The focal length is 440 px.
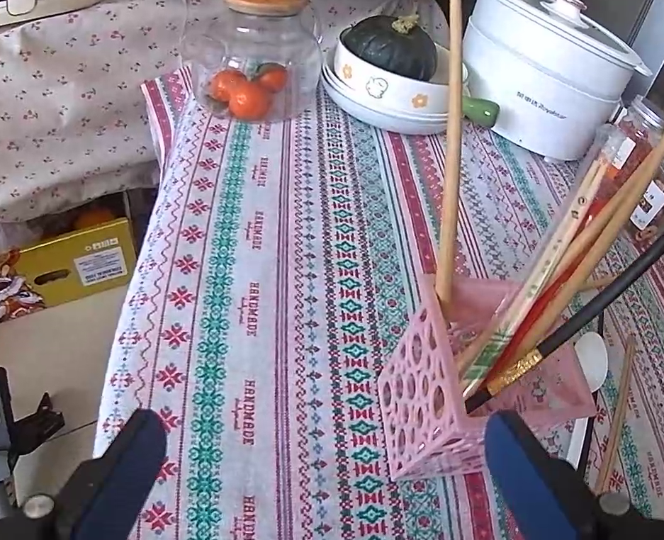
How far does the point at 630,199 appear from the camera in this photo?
16.5 cm

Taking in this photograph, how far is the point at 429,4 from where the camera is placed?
657 millimetres

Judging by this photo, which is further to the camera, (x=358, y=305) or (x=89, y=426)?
(x=89, y=426)

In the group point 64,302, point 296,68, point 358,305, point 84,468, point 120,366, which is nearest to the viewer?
point 84,468

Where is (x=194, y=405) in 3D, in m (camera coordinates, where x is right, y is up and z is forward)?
(-0.080, -0.079, 0.237)

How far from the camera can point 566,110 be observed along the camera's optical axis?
43.3 cm

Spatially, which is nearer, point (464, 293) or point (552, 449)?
point (464, 293)

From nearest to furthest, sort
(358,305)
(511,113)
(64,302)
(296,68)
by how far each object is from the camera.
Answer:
(358,305) < (296,68) < (511,113) < (64,302)

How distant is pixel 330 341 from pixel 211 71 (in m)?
0.288

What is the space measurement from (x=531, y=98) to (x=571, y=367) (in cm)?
37.4

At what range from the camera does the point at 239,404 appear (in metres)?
0.244

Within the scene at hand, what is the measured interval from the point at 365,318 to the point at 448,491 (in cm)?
13.0

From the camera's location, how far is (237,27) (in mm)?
360

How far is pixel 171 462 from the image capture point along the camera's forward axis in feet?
0.694

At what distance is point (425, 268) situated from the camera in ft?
1.125

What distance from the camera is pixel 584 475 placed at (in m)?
0.241

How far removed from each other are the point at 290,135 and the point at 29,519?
40.5 cm

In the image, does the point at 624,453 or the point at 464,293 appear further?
the point at 624,453

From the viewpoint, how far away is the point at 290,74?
0.422 metres

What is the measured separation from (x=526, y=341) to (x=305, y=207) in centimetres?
21.3

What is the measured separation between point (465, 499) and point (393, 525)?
1.94 inches

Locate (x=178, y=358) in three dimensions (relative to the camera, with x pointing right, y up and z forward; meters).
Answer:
(-0.095, -0.054, 0.254)

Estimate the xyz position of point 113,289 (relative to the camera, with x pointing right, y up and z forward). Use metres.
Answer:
(-0.340, -0.026, 0.618)
